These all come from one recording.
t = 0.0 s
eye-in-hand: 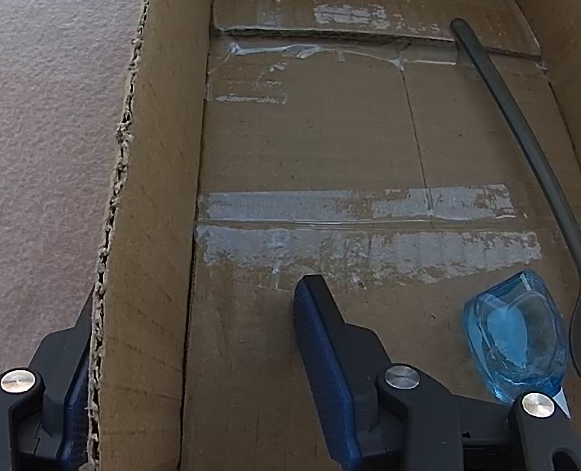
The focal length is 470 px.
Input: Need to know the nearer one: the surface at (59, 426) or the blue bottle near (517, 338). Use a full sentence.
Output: Out of the surface at (59, 426) and the blue bottle near (517, 338), closest to the camera is the surface at (59, 426).
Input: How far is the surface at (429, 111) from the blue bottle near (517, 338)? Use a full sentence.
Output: The real-world distance between the surface at (429, 111) and the blue bottle near (517, 338) is approximately 9.1 cm.
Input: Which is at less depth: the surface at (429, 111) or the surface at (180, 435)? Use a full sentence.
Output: Of the surface at (429, 111) and the surface at (180, 435), the lower depth value goes to the surface at (180, 435).
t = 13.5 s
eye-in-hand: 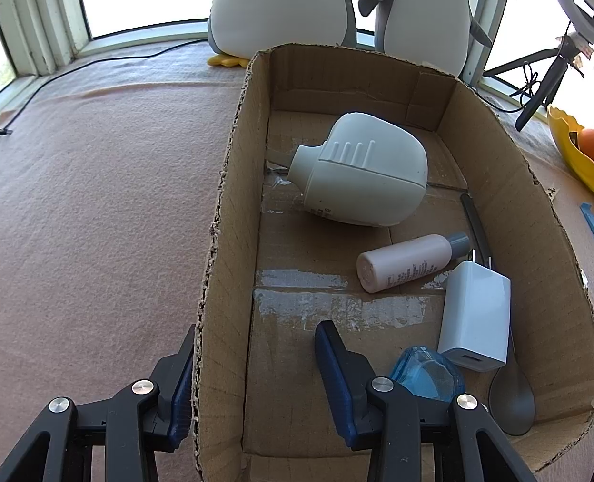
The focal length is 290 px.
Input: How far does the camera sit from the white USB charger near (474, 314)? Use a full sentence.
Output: The distance between the camera and the white USB charger near (474, 314) comes out to 11.5 cm.
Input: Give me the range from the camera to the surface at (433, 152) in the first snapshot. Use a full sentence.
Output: The camera sees the surface at (433, 152) in the first snapshot at a depth of 16.3 cm.
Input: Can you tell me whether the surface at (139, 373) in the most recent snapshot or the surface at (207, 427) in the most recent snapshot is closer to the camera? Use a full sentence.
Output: Comparing how far the surface at (139, 373) in the most recent snapshot and the surface at (207, 427) in the most recent snapshot are from the camera, the nearer is the surface at (207, 427) in the most recent snapshot.
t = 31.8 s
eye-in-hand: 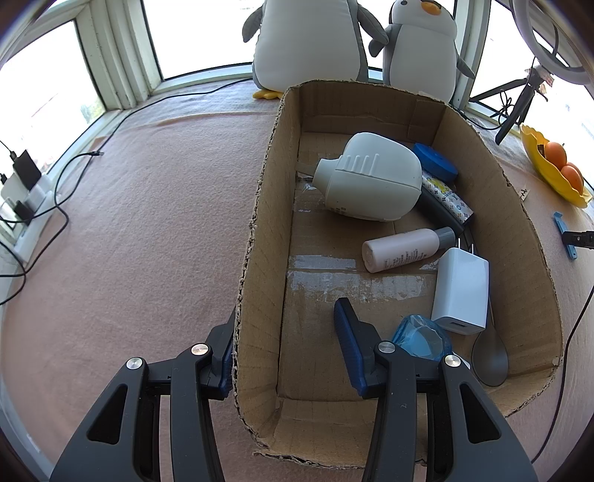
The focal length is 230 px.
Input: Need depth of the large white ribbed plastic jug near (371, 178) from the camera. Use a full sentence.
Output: Along the camera's viewing axis, the large white ribbed plastic jug near (371, 178) is 11.9 cm out.
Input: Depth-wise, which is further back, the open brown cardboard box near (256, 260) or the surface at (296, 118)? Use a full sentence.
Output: Of the pair the open brown cardboard box near (256, 260) and the surface at (296, 118), the one farther out is the surface at (296, 118).
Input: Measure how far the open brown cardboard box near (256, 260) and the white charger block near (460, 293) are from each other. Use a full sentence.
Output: The 3D distance between the open brown cardboard box near (256, 260) and the white charger block near (460, 293) comes to 11.3 cm.
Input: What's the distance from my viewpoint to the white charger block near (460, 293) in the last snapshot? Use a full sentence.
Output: The camera sees the white charger block near (460, 293) in the last snapshot at a depth of 10.3 cm.
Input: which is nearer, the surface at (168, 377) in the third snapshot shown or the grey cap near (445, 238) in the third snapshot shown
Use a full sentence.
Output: Between the surface at (168, 377) in the third snapshot shown and the grey cap near (445, 238) in the third snapshot shown, the lens is nearest to the surface at (168, 377) in the third snapshot shown.
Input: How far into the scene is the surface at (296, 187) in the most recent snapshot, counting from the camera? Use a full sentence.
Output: Seen from the camera, the surface at (296, 187) in the most recent snapshot lies at a depth of 18.1 cm.
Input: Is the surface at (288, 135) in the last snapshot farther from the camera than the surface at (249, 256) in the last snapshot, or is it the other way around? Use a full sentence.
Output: Between the surface at (288, 135) in the last snapshot and the surface at (249, 256) in the last snapshot, the more distant from the lens is the surface at (288, 135) in the last snapshot.
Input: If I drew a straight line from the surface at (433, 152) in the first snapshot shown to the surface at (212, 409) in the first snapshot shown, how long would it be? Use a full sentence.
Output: The segment joining the surface at (433, 152) in the first snapshot shown and the surface at (212, 409) in the first snapshot shown has a length of 11.3 cm.
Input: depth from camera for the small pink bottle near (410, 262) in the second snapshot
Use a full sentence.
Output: The small pink bottle near (410, 262) in the second snapshot appears at a camera distance of 13.7 cm.
